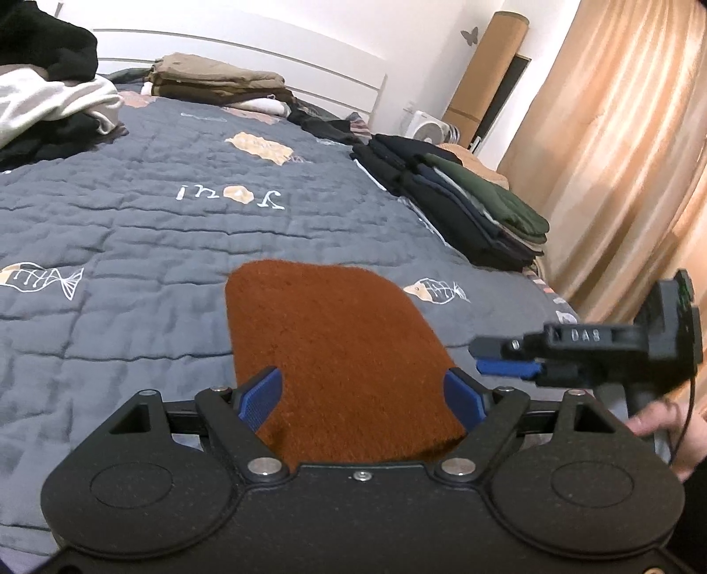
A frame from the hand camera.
the surface at x=315, y=51 distance from viewpoint: 143.5 cm
proximity winner the surface at x=385, y=63 vs the surface at x=632, y=387: the surface at x=632, y=387
the surface at x=417, y=27 depth beyond the surface at x=455, y=285: 99.6 cm
